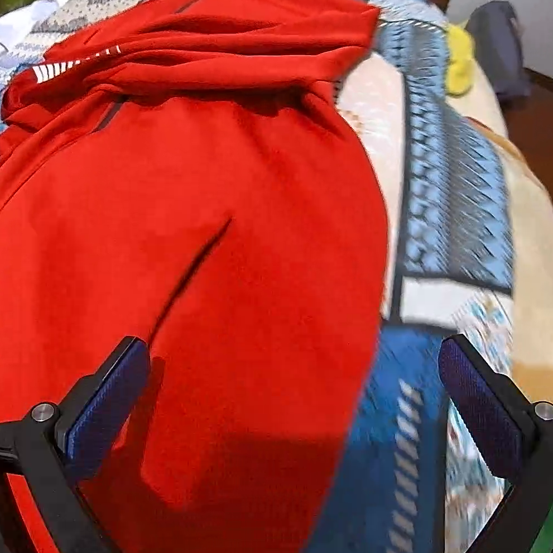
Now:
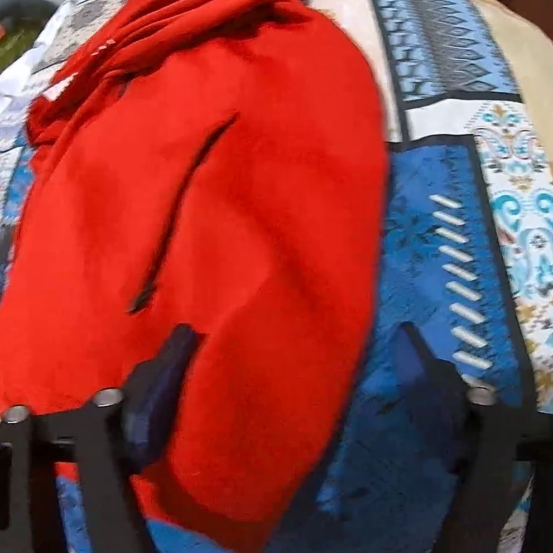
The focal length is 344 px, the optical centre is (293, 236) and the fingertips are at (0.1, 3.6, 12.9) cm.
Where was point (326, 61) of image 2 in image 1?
[343, 195]
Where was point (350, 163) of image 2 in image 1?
[338, 335]
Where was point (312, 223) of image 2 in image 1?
[289, 395]
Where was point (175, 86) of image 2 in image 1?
[174, 143]
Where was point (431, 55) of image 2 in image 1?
[446, 221]
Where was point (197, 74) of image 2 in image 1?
[202, 140]
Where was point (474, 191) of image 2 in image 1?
[439, 389]
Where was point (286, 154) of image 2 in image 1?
[277, 297]
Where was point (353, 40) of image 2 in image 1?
[376, 173]
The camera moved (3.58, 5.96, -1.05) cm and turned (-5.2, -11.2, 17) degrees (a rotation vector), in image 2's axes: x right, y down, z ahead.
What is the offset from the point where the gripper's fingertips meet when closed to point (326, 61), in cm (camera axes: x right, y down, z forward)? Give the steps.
Match in image 1: (343, 195)
Lens distortion: too large to triangulate
Depth: about 20.6 cm
Right of the camera: about 2.2 cm
Down from the camera: about -11.6 cm
From the fingertips = (right, down, depth) - fingertips = (2.2, -11.6, 20.6) - (0.1, 3.6, 12.9) = (2.1, -15.2, 7.7) cm
Would closing now pinch that exact spot? no
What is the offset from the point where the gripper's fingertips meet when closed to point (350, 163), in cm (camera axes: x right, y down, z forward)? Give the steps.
Match in image 1: (338, 335)
Lens distortion: small
Corrected for the turn = (338, 335) rotated by (5.2, 11.2, -17) degrees = (430, 279)
Parallax in y = 279 - 163 = 116 px
Pixels from centre = 279 - 236 = 43 px
Depth = (focal length * move down - pixels from centre * move ahead) / parallax = (344 * 5.96 - 43 * (-1.05)) / 116 = (2050.24 - (-45.15)) / 116 = 2095.39 / 116 = 18.1 cm
Right of the camera = (x - centre x) * depth / focal length = (350 - 293) * 18.1 / 344 = 3.0 cm
Down from the camera = (y - centre y) * depth / focal length = (163 - 236) * 18.1 / 344 = -3.8 cm
From the fingertips = (right, down, depth) - fingertips = (3.0, -3.8, 18.1) - (0.1, 3.6, 12.9) = (2.9, -7.4, 5.2) cm
Would closing now pinch that exact spot? no
